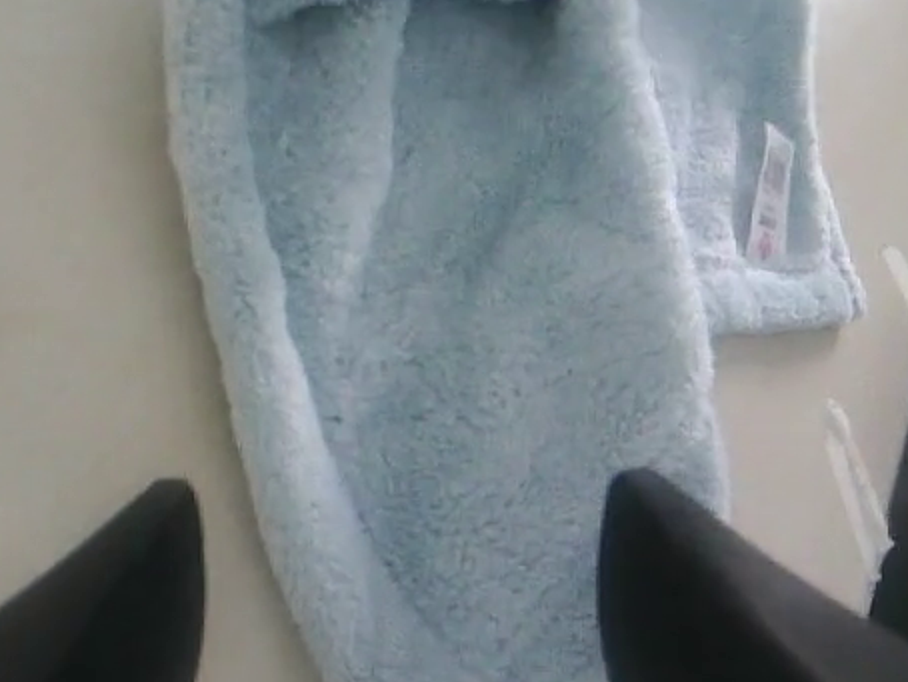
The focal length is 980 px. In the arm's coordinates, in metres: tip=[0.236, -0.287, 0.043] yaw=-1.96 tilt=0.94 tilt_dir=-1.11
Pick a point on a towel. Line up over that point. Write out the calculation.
Towel: at (467, 213)
Going straight down, the gripper lands at: (175, 599)
Error right in the picture ≈ 0.066 m
Error up in the picture ≈ 0.087 m
Picture right, in the arm's axes = (cos(yaw), sin(yaw)) = (cos(-1.96), sin(-1.96)) = (-0.379, -0.925)
Picture up, in the arm's axes = (-sin(yaw), cos(yaw)) = (0.925, -0.379)
Move = error right × picture right + error up × picture up = 0.066 × (-0.379, -0.925) + 0.087 × (0.925, -0.379) = (0.055, -0.094) m
Target = tip + move = (0.236, -0.287) + (0.055, -0.094) = (0.291, -0.381) m
Length of the move = √(0.055² + (-0.094)²) = 0.109 m
Lined up to begin with (within 0.02 m)? 0.109 ≥ 0.02, so no
